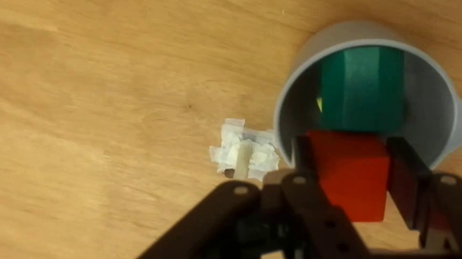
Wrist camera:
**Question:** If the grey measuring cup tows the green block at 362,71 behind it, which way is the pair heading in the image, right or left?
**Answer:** right

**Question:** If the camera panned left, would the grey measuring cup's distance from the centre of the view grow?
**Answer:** yes

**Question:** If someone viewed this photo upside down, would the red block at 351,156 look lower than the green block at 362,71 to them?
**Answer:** no

